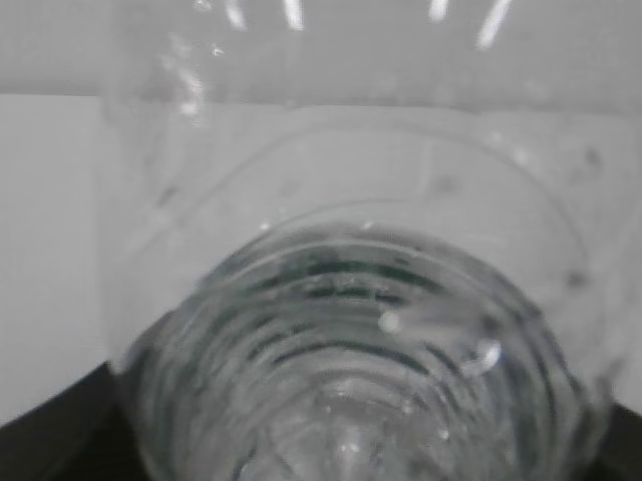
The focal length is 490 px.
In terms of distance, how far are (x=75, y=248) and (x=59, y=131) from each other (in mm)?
130

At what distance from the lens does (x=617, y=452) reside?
6.5cm

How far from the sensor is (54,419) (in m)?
0.073

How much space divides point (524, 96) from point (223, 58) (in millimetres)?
231

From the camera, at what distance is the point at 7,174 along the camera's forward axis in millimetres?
277

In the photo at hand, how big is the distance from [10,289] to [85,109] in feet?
0.595

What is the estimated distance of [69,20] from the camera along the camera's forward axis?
1.201 ft

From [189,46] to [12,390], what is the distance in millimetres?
282

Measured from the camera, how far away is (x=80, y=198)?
257mm

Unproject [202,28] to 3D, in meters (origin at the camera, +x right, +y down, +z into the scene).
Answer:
(-0.090, -0.144, 0.367)

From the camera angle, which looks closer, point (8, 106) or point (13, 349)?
point (13, 349)

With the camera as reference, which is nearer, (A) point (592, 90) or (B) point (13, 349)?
(B) point (13, 349)

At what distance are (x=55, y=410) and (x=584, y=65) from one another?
39.2 cm

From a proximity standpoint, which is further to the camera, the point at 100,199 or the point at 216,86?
the point at 216,86

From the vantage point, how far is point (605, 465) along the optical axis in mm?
63

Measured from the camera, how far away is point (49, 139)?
310 millimetres

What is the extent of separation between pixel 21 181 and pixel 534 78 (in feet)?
1.137

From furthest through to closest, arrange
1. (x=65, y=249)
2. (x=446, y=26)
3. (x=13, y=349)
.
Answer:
(x=446, y=26) → (x=65, y=249) → (x=13, y=349)

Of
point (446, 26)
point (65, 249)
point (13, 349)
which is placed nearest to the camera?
point (13, 349)

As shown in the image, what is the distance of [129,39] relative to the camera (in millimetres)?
374

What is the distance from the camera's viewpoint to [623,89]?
36.9 cm

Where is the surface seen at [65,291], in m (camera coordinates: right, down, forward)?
(-0.105, 0.028, 0.203)

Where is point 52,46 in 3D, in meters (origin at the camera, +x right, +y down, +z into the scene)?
(-0.207, -0.135, 0.380)
